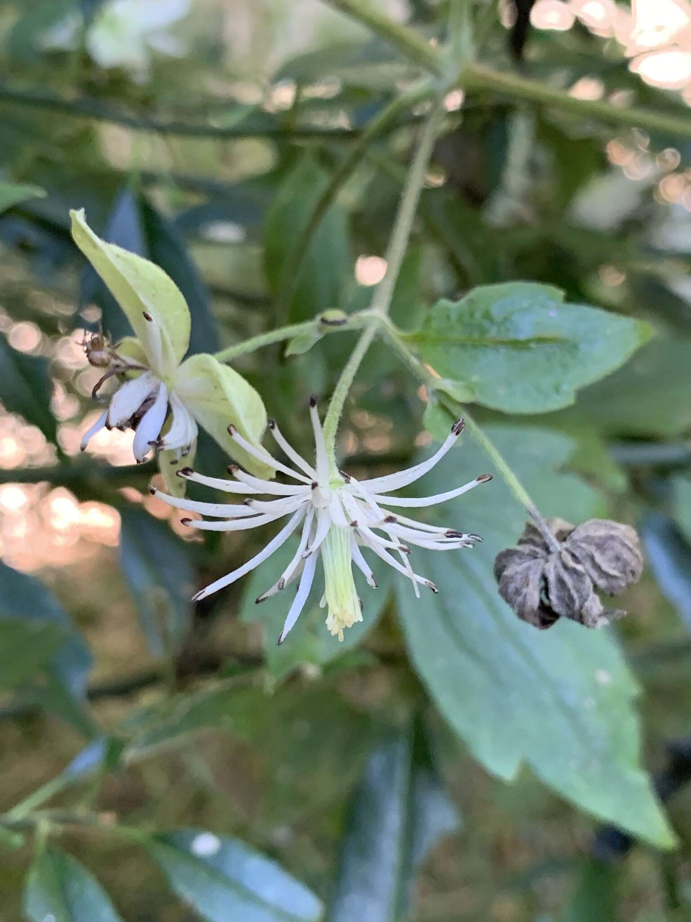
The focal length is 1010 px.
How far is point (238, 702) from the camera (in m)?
0.114
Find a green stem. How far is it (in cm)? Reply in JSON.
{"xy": [388, 277], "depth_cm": 8.1}
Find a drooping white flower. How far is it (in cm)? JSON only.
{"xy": [326, 523], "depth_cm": 7.2}
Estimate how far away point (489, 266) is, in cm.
12.8
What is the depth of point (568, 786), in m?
0.098
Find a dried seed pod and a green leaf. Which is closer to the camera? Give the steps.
Dried seed pod: at (567, 571), depth ≈ 7.3 cm
Green leaf: at (523, 662), depth ≈ 10.4 cm
Compare the depths: 7.3 < 10.4
Closer to the camera: dried seed pod
